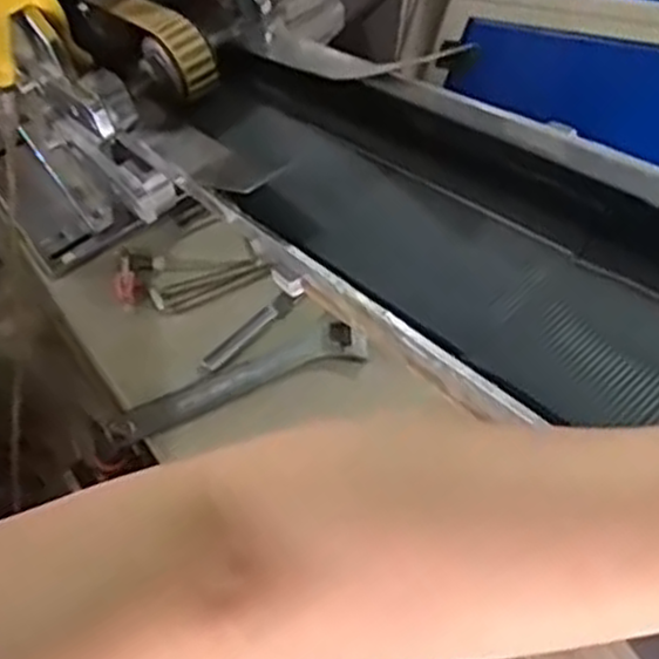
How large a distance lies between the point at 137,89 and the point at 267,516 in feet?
1.55

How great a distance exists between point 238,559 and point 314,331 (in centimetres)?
58.6

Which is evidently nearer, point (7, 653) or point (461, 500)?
point (7, 653)

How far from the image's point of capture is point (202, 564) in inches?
10.56

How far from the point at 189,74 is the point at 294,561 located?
0.49 metres

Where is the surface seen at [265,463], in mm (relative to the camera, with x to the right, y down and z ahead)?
(-21, 43, 290)

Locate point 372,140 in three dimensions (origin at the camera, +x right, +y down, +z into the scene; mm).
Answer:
(27, -126, 607)

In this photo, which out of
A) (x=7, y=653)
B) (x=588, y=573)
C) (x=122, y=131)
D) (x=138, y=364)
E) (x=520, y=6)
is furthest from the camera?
(x=520, y=6)

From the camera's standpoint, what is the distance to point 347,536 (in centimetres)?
27.1

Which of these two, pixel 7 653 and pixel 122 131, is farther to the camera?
pixel 122 131

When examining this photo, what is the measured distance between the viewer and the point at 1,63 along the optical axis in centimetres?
72.6

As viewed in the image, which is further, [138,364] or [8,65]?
[138,364]

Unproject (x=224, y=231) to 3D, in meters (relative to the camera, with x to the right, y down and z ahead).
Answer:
(-0.106, -0.098, 0.899)

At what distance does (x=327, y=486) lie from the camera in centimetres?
28.1

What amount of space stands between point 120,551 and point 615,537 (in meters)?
0.14

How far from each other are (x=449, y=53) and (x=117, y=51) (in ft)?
1.58

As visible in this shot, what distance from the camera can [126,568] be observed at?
0.853ft

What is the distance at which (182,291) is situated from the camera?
0.87 m

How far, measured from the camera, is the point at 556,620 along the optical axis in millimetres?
271

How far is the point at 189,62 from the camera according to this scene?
0.67m

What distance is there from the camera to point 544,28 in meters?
1.10

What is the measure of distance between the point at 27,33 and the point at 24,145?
154mm

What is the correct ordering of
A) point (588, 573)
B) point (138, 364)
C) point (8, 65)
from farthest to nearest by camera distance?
point (138, 364) → point (8, 65) → point (588, 573)
